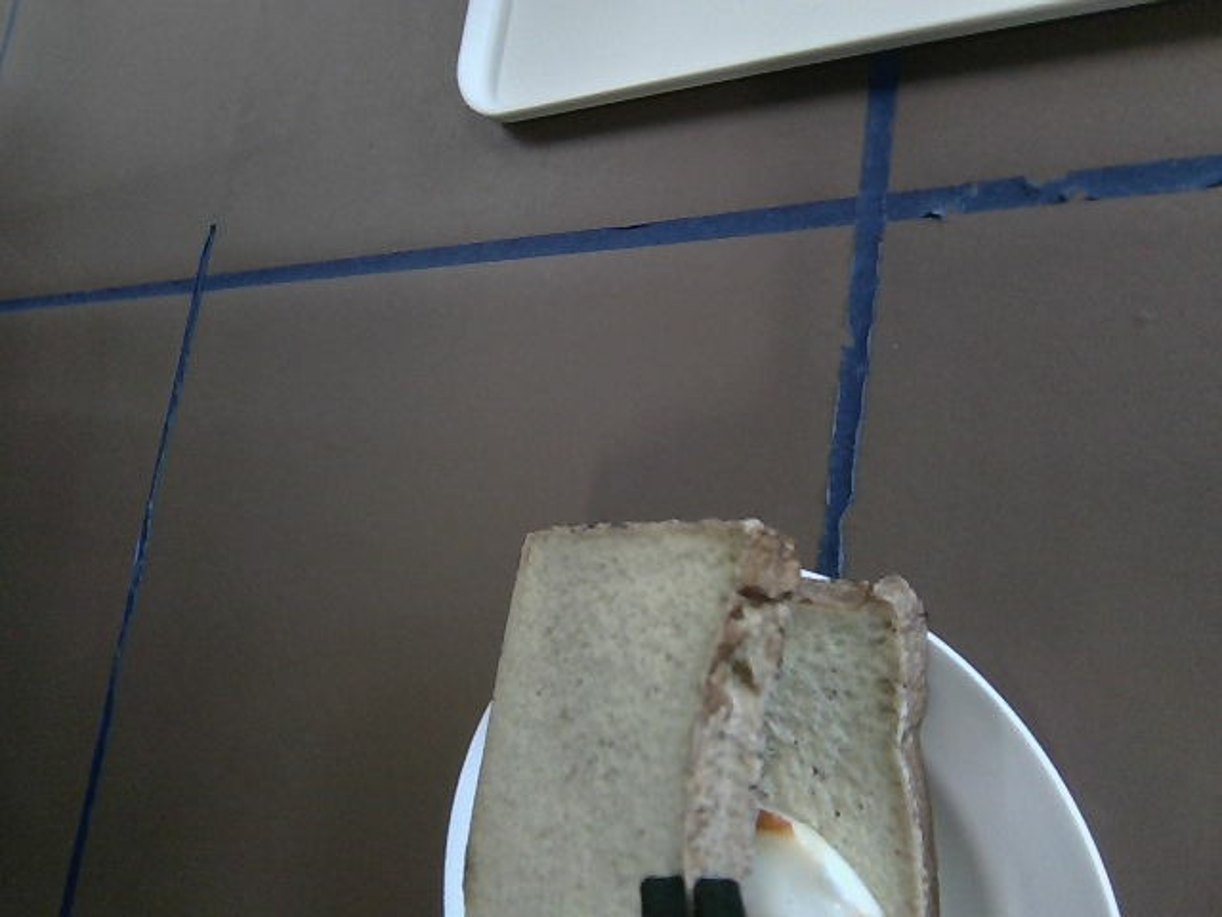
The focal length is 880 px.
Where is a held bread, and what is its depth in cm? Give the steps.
Location: (613, 746)
Edges: (701, 520), (701, 877)
Apparent size = 877 - 520 = 357 px
Actual size ≈ 5.9 cm
Depth = focal length * actual size / apparent size = 880 * 5.9 / 357 = 14.5 cm
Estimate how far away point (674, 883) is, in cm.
13.8
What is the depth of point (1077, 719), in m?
0.234
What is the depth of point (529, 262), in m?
0.374
